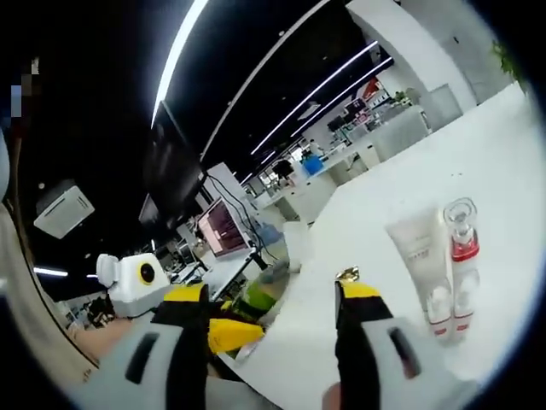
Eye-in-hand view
[INFO] farther one between pixel 393,186 and pixel 143,276: Pixel 393,186
[INFO] direct distance pixel 143,276–pixel 289,153: 5.41 metres
[INFO] 3D distance between pixel 385,258 and pixel 375,190: 0.44 metres
[INFO] depth order pixel 177,200 vs pixel 289,153 - farther: Pixel 289,153
[INFO] range to pixel 375,190: 0.69 metres
[INFO] pixel 385,258 depth: 0.34 metres
